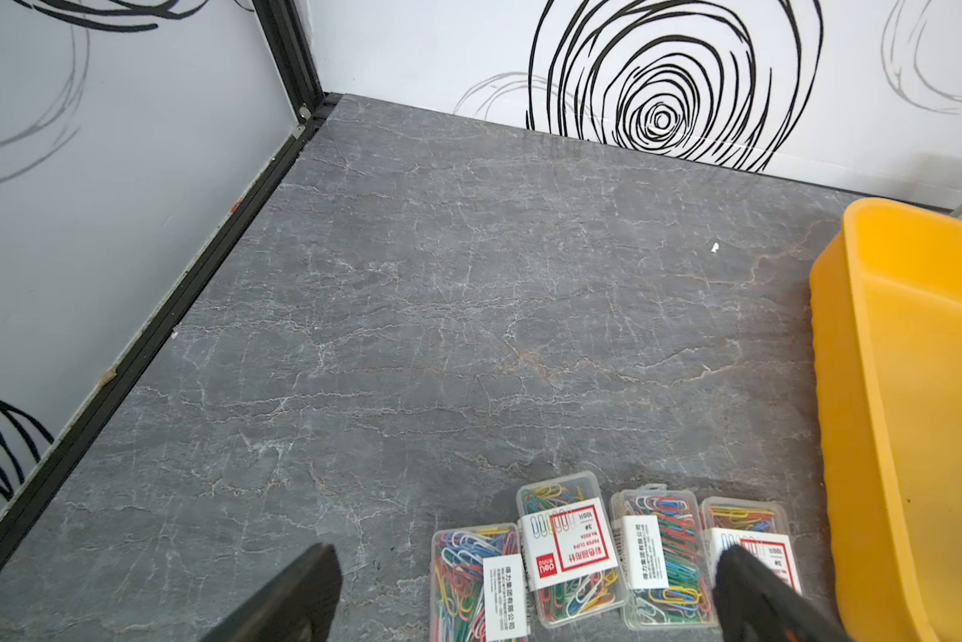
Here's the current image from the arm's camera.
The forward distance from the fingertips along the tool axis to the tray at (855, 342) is 179 millimeters.
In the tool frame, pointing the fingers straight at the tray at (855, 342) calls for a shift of 226 millimeters to the right and 42 millimeters down.
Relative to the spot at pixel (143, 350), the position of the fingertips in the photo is lower.
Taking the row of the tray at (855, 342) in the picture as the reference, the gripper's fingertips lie below it.
